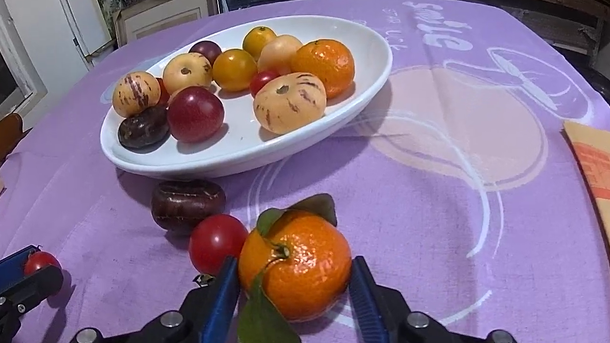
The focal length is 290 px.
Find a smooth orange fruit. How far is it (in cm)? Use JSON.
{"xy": [304, 283], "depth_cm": 10.0}
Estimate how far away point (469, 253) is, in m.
0.125
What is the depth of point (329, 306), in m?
0.107
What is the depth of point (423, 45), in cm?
28.5
